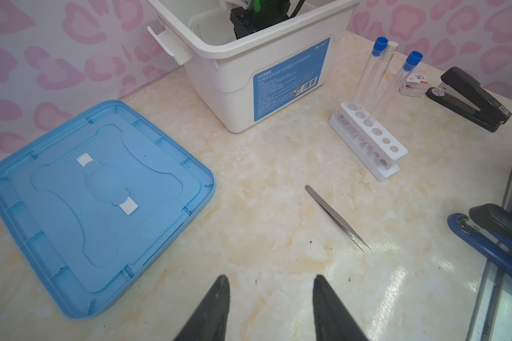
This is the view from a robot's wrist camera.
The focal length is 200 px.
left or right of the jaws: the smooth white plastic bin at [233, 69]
left

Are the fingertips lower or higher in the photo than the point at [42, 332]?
higher

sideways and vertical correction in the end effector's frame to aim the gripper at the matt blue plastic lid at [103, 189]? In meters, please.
left by 0.276 meters, down by 0.082 meters

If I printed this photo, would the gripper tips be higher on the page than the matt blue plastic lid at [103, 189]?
no

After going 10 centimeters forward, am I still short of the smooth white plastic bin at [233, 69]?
yes

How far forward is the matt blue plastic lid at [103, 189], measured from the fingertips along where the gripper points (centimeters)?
22.5 centimeters

